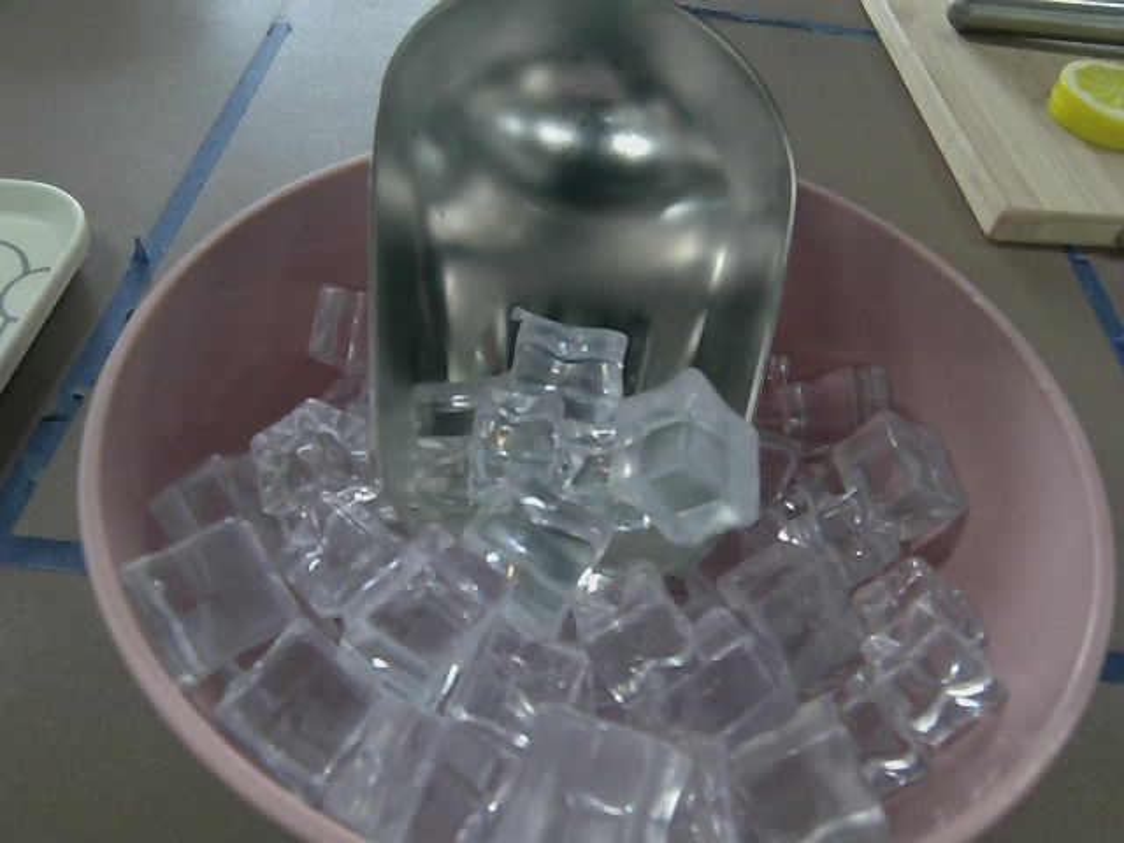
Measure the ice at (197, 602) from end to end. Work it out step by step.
True size ≈ 2.6 cm
Endpoints: (151, 629), (270, 561)
Apparent size = √((270 − 151)² + (629 − 561)²) = 137 px
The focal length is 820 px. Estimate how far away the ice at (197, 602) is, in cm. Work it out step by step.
Depth = focal length × true size ÷ apparent size = 820 × 2.6 ÷ 137 = 15.6 cm
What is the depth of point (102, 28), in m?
0.418
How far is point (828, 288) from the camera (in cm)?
23.0
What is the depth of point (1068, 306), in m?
0.352
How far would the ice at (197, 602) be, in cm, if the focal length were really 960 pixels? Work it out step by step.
Depth = focal length × true size ÷ apparent size = 960 × 2.6 ÷ 137 = 18.2 cm
